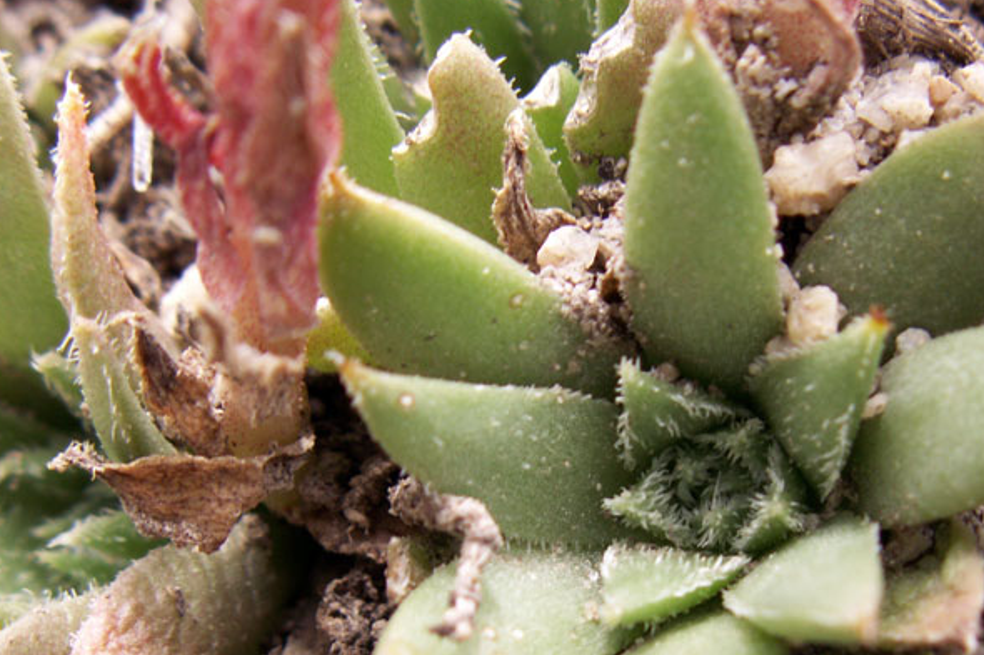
the dried brown leaf located at (192, 489) depth value (mm):
73
3D dist the dried brown leaf located at (192, 489) to the succulent plant located at (687, 390) (mm):
22
the succulent plant located at (687, 390) camera range (mm):
72
depth to point (776, 310) (mm):
71
point (944, 410) camera depth (mm):
65
distance camera to point (197, 487) (mm):
73
